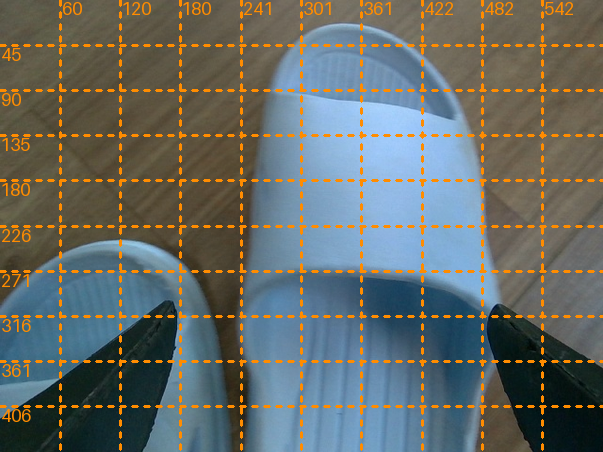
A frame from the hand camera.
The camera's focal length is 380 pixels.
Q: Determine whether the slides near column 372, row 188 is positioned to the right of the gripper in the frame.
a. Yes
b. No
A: a
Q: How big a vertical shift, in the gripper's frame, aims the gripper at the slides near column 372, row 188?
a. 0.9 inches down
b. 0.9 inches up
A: b
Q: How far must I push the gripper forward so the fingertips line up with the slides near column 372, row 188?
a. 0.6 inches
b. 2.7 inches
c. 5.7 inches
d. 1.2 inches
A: d
